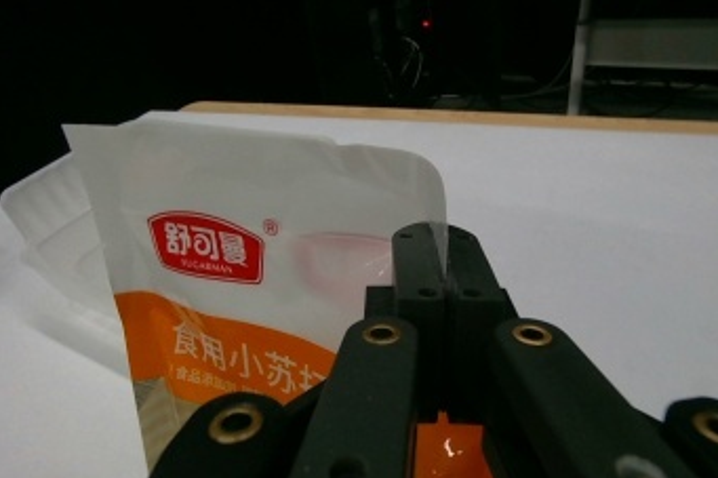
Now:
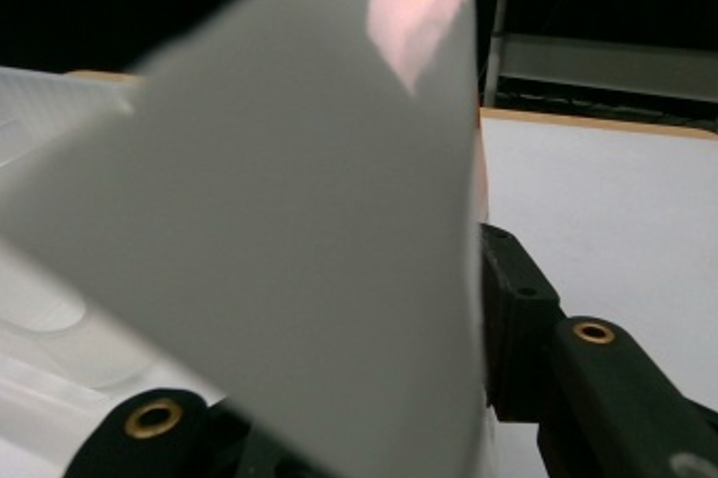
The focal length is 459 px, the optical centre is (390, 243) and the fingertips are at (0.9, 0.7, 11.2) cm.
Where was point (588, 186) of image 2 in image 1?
[655, 194]
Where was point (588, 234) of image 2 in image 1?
[649, 244]
